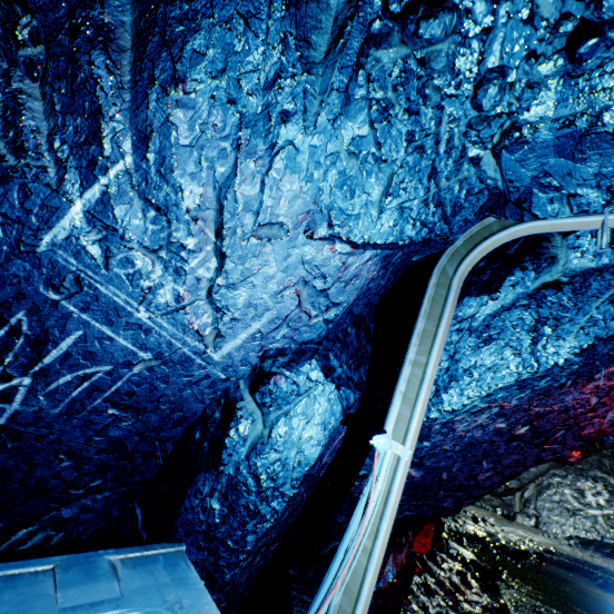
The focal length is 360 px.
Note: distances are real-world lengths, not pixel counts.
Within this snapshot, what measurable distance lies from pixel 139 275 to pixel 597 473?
62.4 feet

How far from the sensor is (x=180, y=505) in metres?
2.59

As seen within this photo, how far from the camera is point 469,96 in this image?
196 centimetres

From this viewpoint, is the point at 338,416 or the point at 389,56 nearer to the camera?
the point at 389,56

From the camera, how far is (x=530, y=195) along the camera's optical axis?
2316 mm

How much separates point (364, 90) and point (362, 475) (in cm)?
299

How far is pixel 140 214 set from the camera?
1.88 m

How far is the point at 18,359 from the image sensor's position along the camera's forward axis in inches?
77.8

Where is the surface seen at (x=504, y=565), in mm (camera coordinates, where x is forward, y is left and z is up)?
(8667, -4806, -6313)

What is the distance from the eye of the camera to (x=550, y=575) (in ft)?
29.6

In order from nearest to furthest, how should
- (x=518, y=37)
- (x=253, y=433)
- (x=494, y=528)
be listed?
(x=518, y=37)
(x=253, y=433)
(x=494, y=528)

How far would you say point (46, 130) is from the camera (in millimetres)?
1592

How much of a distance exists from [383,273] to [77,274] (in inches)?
78.2

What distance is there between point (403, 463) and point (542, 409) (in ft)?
4.21

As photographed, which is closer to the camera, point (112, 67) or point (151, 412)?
point (112, 67)

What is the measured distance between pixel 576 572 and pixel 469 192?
13249 mm

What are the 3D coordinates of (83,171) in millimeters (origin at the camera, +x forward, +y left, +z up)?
(1691, 1069, 645)

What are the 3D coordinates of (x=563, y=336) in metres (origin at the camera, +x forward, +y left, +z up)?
(2.40, -1.70, -0.20)

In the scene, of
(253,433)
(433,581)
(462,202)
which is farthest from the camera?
(433,581)

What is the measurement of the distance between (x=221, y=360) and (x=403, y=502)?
7.87 feet

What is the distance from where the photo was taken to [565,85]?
1.85m

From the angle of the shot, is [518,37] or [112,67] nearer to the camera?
[112,67]

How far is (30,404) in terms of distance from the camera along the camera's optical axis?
2.13 meters
